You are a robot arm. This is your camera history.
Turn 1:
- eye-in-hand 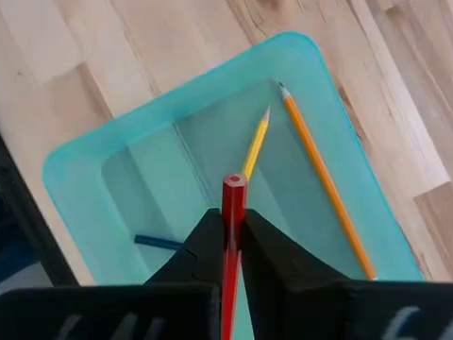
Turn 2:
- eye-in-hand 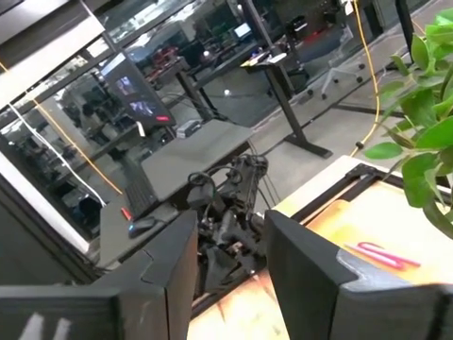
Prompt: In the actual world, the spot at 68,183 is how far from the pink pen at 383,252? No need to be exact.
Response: I'd say 3577 millimetres.

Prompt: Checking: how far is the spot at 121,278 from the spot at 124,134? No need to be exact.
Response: About 3697 millimetres.

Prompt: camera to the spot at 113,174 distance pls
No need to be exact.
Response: 3595 millimetres from the camera.

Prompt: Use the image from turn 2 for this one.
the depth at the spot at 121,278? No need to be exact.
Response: The depth is 59 millimetres.

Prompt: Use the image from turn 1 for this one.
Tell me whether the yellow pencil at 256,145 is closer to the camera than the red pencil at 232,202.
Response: no

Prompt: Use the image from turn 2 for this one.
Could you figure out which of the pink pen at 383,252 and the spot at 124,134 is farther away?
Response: The spot at 124,134, I'd say.

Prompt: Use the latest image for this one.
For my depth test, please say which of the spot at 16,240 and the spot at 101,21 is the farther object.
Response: The spot at 101,21, I'd say.

